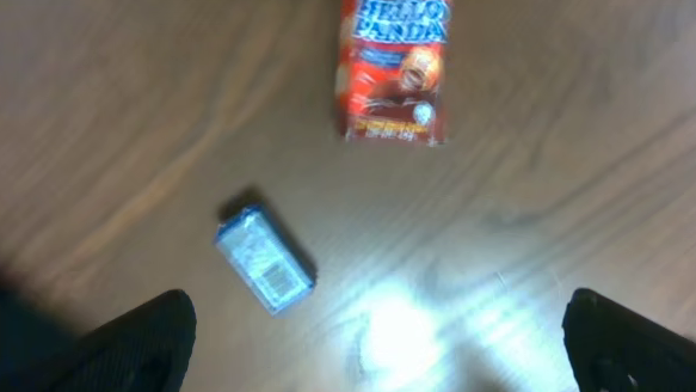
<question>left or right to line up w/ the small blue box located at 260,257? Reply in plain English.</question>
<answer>Compared with the jaws, the small blue box located at 260,257 is off to the left.</answer>
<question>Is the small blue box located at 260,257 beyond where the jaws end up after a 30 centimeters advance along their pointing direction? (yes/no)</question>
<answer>No.</answer>
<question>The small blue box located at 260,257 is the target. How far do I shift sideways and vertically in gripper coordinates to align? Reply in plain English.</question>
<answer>The alignment correction needed for the small blue box located at 260,257 in the gripper's frame is 8.5 centimeters left and 9.9 centimeters down.</answer>
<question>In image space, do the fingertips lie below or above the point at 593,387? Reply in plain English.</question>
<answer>The fingertips appear above the point at 593,387 in the 2D image.</answer>
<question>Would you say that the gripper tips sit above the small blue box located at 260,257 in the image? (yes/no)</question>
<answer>No.</answer>
